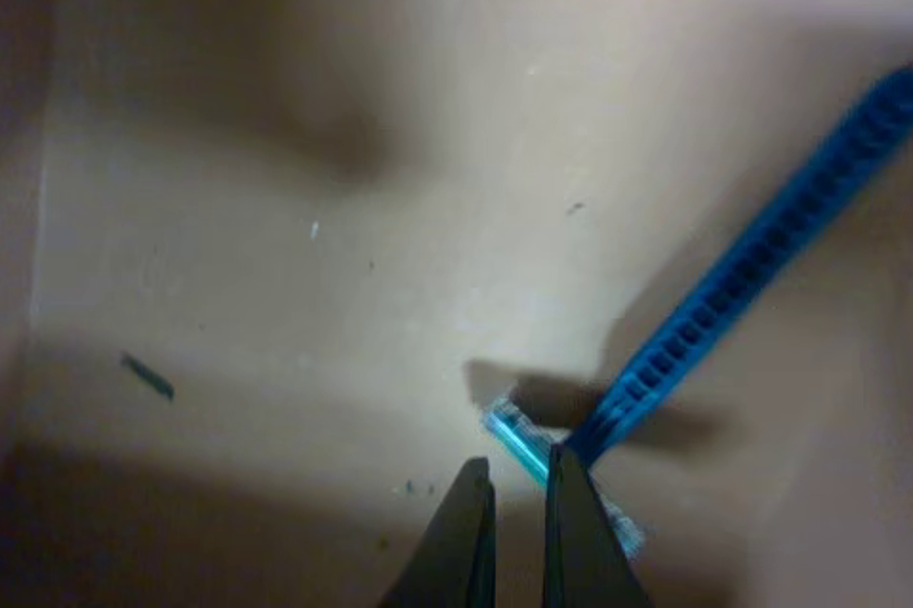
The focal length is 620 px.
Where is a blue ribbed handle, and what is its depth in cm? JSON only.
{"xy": [877, 124], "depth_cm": 12.8}
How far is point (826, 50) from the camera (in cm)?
12.5
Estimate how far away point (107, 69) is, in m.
0.127
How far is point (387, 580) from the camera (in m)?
0.167
